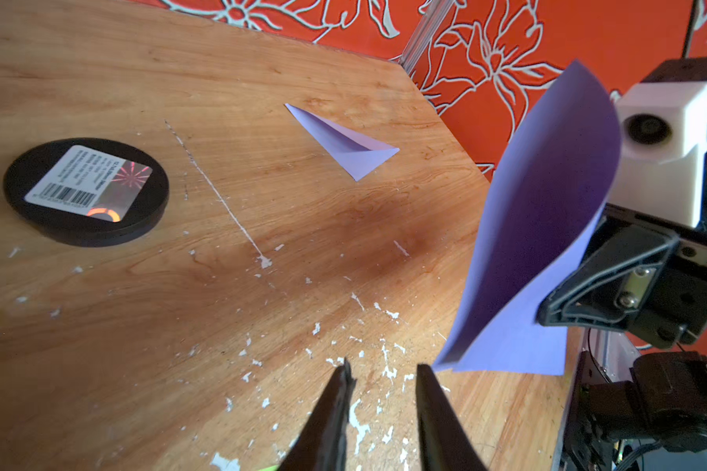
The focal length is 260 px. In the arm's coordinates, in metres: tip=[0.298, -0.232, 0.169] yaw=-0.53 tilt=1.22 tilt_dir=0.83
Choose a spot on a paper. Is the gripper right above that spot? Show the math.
Paper: at (359, 152)
Going straight down, the gripper lands at: (276, 422)
Gap right in the image ≈ 0.046 m
Gap up in the image ≈ 0.335 m
Image right, in the arm's axes = (cos(yaw), sin(yaw)) = (cos(-0.53), sin(-0.53)) = (0.863, -0.506)
Image up, in the arm's axes = (-sin(yaw), cos(yaw)) = (0.506, 0.863)
Move = gap right × image right + gap up × image up = 0.046 × (0.863, -0.506) + 0.335 × (0.506, 0.863) = (0.209, 0.266) m
Target = tip + move = (0.298, -0.232) + (0.209, 0.266) = (0.507, 0.034) m
Length of the move = √(0.209² + 0.266²) = 0.338 m
Lined up (within 0.02 m)? 0.338 ≥ 0.02, so no
